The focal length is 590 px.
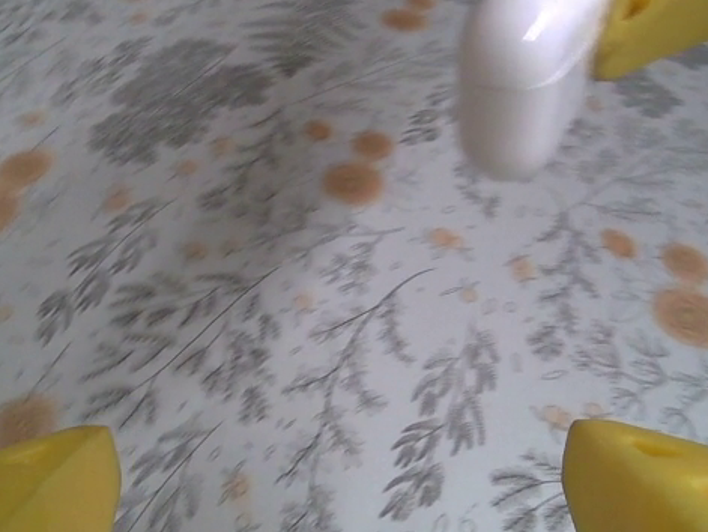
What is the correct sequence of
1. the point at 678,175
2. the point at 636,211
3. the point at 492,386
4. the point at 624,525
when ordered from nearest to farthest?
the point at 624,525
the point at 492,386
the point at 636,211
the point at 678,175

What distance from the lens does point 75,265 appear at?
306mm

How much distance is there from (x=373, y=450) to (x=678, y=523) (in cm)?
20.3

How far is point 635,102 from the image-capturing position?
0.453 meters

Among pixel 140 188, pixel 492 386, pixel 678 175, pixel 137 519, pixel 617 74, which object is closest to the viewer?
pixel 617 74

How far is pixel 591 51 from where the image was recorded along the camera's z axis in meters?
0.130

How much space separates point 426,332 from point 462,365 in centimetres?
2.4

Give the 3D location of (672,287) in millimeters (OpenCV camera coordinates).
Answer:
(179, 12, 336)

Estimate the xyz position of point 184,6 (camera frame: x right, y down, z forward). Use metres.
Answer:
(-0.147, -0.224, 0.487)

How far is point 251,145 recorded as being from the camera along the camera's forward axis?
0.381 meters

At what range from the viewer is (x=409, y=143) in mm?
396

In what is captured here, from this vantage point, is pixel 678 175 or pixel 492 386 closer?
pixel 492 386

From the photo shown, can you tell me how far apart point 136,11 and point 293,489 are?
1.367 ft

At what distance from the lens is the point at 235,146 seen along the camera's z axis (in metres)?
0.378

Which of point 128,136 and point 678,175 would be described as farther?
point 678,175

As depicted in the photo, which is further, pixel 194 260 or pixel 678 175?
pixel 678 175

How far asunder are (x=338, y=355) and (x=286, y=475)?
63 mm

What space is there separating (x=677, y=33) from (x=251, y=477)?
0.216 metres

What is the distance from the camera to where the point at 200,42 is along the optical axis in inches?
17.89

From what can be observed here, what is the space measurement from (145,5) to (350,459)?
42.1 cm

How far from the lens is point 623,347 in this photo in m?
0.307

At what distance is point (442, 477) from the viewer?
0.256 meters

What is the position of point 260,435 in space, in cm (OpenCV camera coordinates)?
(-4.1, 7.4, 25.9)
